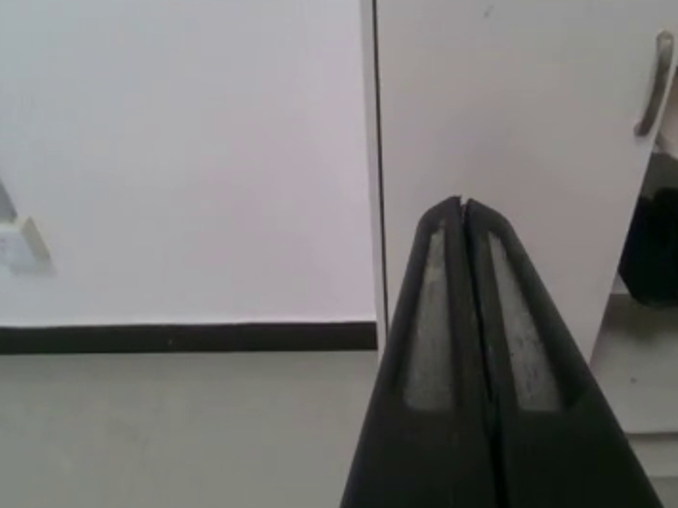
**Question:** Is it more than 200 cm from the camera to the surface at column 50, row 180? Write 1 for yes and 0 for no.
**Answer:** 0

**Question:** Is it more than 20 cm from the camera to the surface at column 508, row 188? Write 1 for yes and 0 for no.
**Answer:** 1

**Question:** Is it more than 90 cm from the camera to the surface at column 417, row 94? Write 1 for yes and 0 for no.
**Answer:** 0

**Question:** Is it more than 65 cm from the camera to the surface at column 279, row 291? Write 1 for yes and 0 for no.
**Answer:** 1

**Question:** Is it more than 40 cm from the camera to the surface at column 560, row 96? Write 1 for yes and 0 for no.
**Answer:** 1

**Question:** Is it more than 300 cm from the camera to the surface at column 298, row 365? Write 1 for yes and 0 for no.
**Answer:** 0

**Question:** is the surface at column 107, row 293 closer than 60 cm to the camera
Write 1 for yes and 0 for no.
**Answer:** 0

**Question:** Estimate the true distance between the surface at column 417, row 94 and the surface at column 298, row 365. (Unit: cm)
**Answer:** Straight line: 70 cm.

